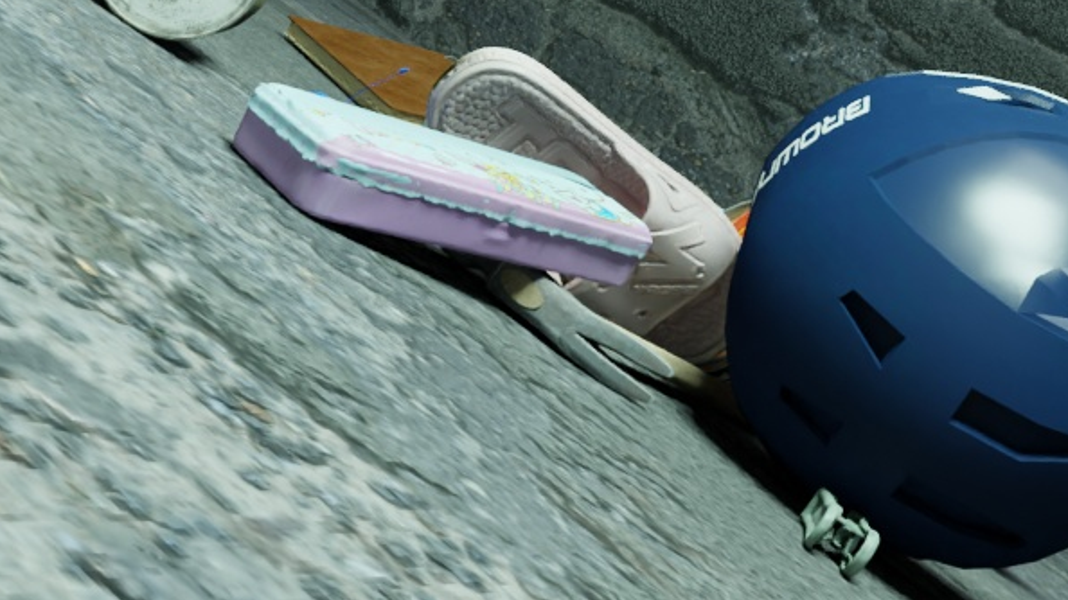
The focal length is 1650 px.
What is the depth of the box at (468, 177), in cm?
74.1
